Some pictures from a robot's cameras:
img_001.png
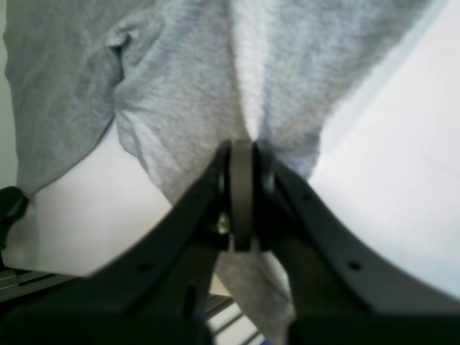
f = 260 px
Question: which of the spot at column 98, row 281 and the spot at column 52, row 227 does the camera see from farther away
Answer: spot at column 52, row 227

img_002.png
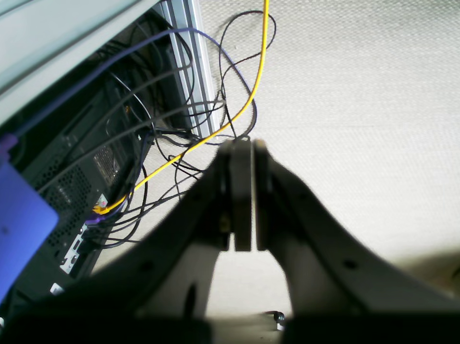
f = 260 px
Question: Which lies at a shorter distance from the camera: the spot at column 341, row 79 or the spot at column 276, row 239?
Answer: spot at column 276, row 239

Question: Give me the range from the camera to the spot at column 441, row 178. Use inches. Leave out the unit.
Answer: 30.1

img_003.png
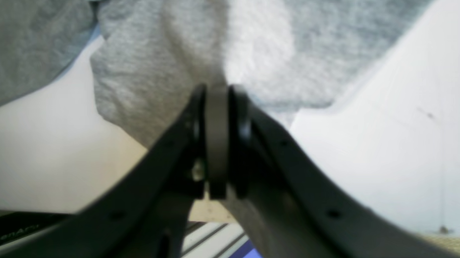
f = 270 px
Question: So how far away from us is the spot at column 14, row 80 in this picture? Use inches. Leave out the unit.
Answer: 11.0

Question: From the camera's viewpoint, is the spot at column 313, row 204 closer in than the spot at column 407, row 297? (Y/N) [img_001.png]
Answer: N

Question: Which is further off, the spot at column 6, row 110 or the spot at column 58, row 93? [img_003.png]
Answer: spot at column 6, row 110

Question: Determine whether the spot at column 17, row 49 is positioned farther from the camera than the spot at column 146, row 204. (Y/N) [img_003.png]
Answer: Y

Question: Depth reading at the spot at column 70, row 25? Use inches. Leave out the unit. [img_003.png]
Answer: 8.2

